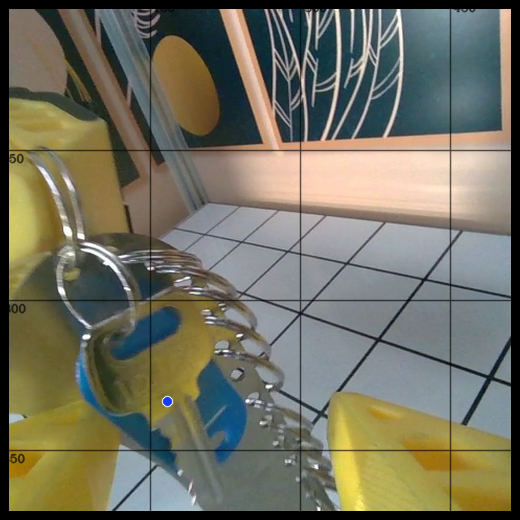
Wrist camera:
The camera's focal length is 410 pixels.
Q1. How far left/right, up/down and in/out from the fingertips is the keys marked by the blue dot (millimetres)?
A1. Left by 12 mm, up by 3 mm, forward by 1 mm.

